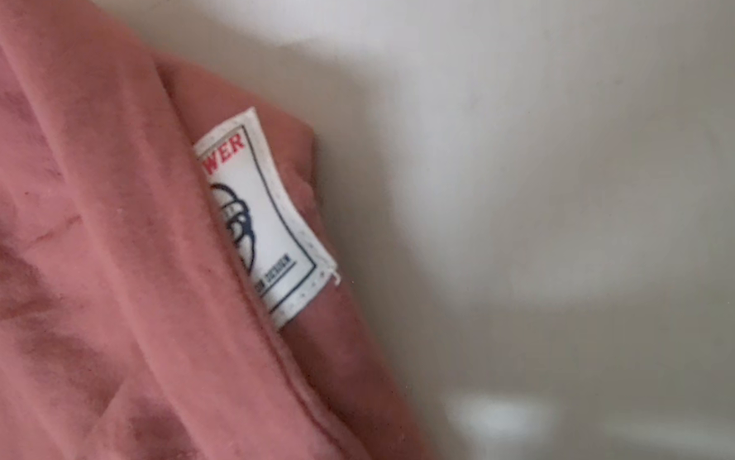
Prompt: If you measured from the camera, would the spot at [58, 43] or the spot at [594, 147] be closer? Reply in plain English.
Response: The spot at [594, 147] is closer.

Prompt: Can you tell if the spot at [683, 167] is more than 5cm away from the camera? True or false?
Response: true

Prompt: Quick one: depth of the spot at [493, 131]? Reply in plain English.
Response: Depth: 10.4cm.

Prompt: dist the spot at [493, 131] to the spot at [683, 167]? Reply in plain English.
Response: Straight line: 3.2cm.

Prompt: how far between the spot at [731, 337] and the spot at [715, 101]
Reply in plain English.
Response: They're about 3.5cm apart.

